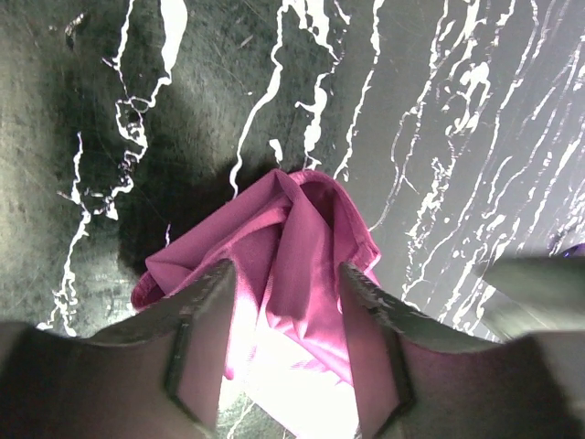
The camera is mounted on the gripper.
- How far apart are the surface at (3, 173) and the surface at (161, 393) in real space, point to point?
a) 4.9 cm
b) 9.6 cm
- b
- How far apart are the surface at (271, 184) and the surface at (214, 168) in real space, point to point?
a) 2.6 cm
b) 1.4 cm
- a
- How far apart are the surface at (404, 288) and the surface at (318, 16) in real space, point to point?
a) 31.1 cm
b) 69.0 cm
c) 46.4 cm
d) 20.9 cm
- d
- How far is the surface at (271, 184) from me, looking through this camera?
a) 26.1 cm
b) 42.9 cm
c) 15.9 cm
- c
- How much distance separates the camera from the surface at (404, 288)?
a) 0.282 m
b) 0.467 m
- a
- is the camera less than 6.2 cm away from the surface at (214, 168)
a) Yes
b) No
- b
